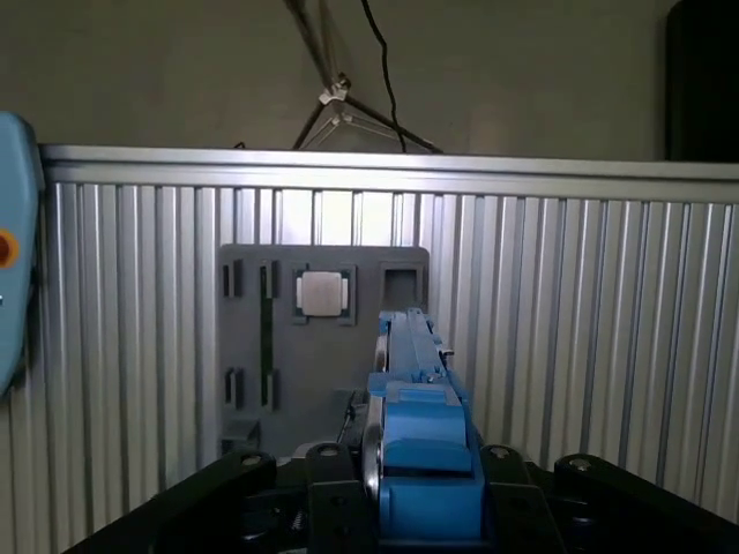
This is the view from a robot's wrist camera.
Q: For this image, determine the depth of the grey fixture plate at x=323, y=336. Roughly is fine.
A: 0.45 m
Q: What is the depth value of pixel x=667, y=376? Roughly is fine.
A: 0.46 m
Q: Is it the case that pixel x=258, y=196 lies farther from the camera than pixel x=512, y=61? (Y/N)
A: N
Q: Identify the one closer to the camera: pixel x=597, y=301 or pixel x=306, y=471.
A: pixel x=306, y=471
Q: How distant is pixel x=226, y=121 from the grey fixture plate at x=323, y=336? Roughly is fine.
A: 1.01 m
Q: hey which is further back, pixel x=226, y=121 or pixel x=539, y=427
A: pixel x=226, y=121
